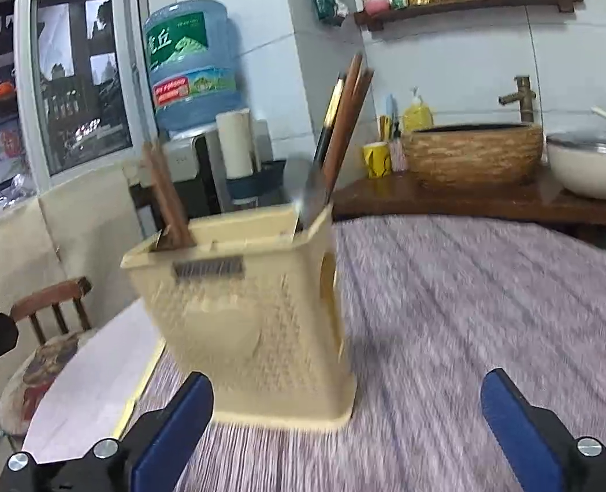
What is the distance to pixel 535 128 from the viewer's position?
2.203 ft

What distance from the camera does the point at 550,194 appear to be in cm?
63.5

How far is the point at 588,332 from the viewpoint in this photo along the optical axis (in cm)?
24.8

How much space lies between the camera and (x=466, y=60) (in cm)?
95.0

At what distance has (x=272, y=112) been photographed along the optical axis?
3.261 feet

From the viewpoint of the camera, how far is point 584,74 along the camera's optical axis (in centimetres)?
72.9

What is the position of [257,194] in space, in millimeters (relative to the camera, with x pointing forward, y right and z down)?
(894, -115, -130)

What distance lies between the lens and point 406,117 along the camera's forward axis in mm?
1082

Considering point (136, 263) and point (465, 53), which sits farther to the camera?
point (465, 53)

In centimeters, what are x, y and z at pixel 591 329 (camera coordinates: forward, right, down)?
(25.1, 27.4, 7.6)

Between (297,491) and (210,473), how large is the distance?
7.1cm

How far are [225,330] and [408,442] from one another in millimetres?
147

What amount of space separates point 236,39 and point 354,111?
95.4 cm

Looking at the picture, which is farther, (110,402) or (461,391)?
(110,402)

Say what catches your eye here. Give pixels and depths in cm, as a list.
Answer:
- white pan [605,167]: 48.5 cm
- metal spoon [312,196]: 22.4 cm
- wooden counter [484,202]: 67.5 cm
- wicker-wrapped basin [472,153]: 68.8 cm

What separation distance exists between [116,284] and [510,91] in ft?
4.465

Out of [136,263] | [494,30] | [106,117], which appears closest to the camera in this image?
[136,263]

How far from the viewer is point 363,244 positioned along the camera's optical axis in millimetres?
573
